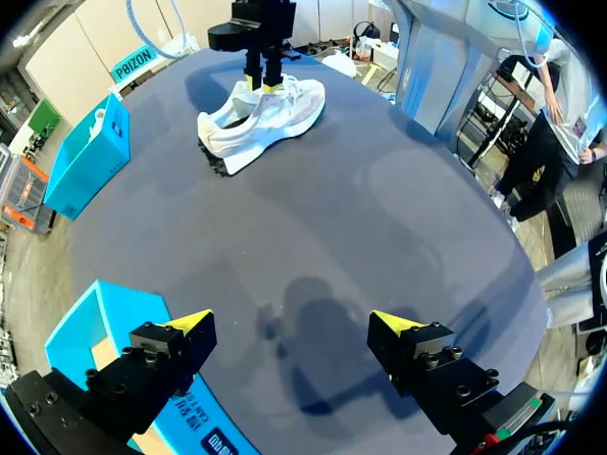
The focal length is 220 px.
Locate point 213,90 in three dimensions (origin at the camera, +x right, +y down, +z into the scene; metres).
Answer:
(-0.265, -0.418, 0.515)

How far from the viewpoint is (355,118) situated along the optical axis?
419mm

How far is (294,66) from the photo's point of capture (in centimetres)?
53.2

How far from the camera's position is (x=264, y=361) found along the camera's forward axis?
0.258 m

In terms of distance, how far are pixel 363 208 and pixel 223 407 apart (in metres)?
0.390

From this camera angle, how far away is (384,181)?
1.166ft

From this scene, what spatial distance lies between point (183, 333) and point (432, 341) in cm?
9.9

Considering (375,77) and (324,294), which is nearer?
(324,294)

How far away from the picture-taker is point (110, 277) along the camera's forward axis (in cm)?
31.0

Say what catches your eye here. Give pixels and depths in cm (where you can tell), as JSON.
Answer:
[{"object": "empty shoebox", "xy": [92, 331]}, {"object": "shoe", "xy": [265, 109], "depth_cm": 31.9}]

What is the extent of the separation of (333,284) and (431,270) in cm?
16.0

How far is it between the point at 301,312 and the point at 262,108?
324mm

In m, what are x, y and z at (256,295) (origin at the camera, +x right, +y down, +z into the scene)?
(-0.067, 0.098, 0.295)

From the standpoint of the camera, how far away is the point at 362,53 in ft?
5.922

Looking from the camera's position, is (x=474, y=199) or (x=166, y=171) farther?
(x=166, y=171)

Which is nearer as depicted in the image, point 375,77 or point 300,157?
point 300,157

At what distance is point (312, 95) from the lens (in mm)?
377

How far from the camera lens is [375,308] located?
279 mm
